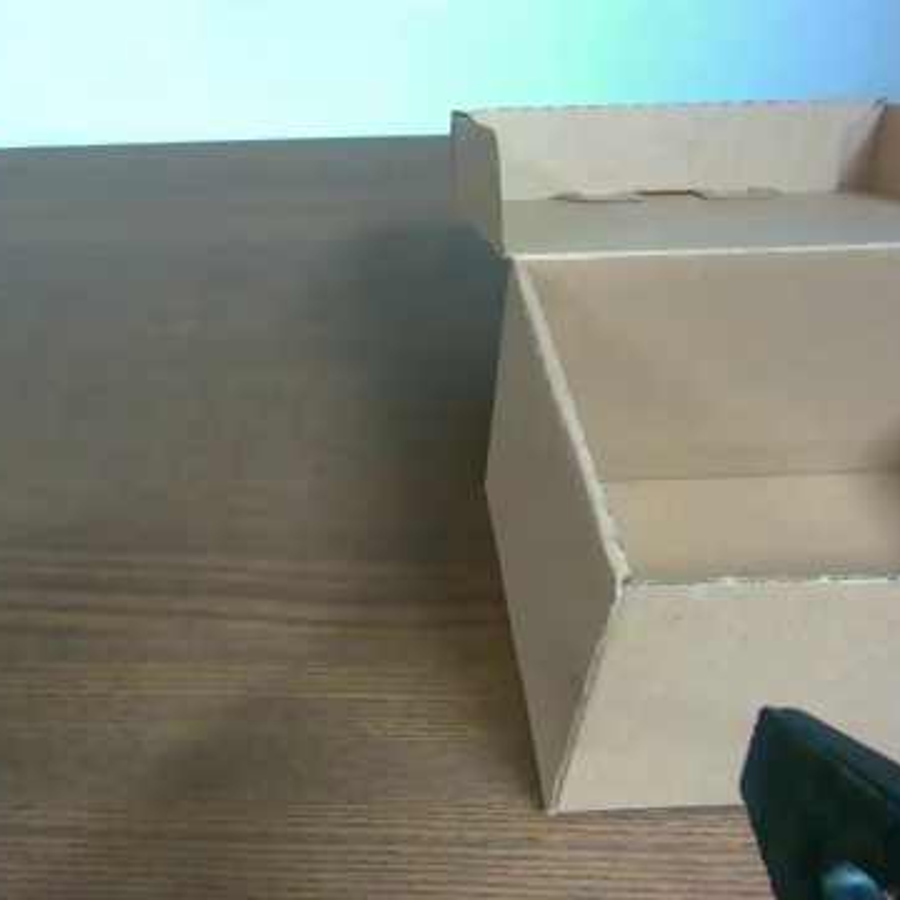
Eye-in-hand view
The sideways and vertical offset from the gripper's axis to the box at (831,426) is 17.9 cm to the right and 5.0 cm down.
